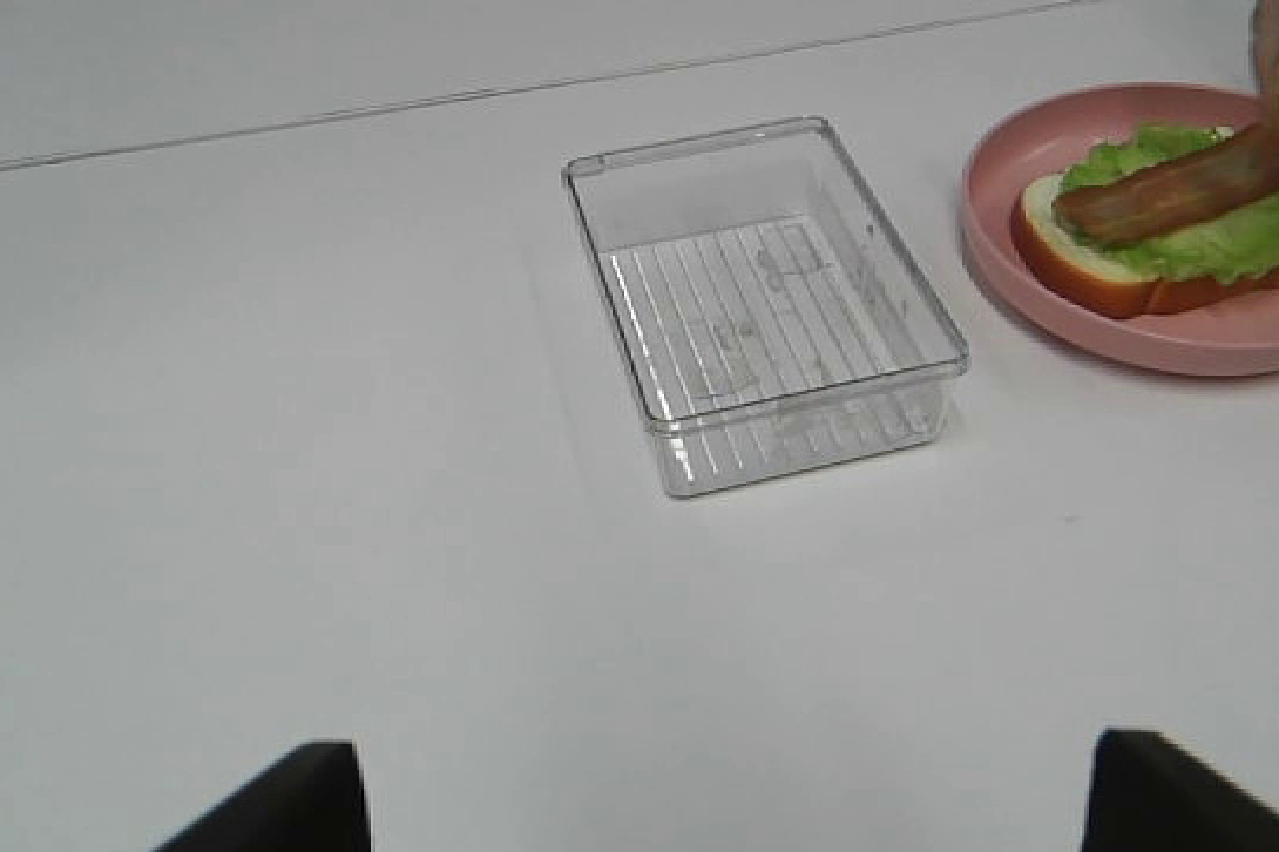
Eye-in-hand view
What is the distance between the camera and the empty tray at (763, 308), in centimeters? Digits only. 55
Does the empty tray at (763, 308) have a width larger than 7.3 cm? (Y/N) Y.
